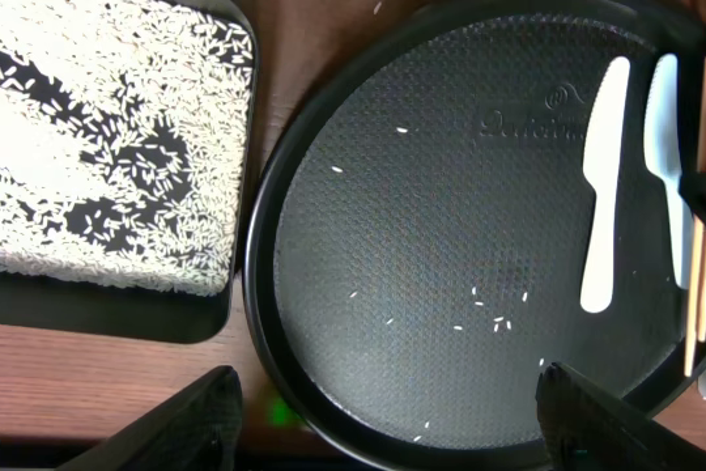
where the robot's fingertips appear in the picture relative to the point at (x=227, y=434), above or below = above
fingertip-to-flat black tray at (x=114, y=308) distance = 9 in
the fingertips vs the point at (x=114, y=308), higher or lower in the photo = lower
